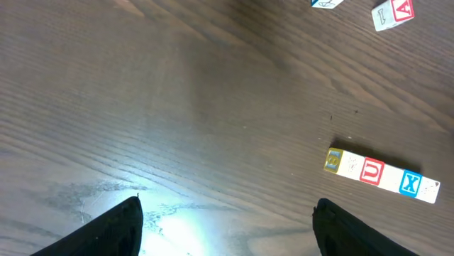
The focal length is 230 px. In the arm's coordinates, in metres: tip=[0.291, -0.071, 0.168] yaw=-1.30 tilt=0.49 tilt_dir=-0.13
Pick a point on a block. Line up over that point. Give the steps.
Block: pixel (393, 13)
Where the gripper would land: (196, 156)
Gap right in the image ≈ 0.234 m
Gap up in the image ≈ 0.176 m
Image right, in the arm's axes = (cos(yaw), sin(yaw)) = (cos(-1.30), sin(-1.30)) = (0.267, -0.964)
Image up, in the arm's axes = (-sin(yaw), cos(yaw)) = (0.964, 0.267)
Move = gap right × image right + gap up × image up = 0.234 × (0.267, -0.964) + 0.176 × (0.964, 0.267) = (0.232, -0.179) m
Target = tip + move = (0.291, -0.071) + (0.232, -0.179) = (0.523, -0.250) m
Distance to move = √(0.232² + (-0.179)²) = 0.293 m
Lined up before moving (within 0.02 m)? 0.293 ≥ 0.02, so no
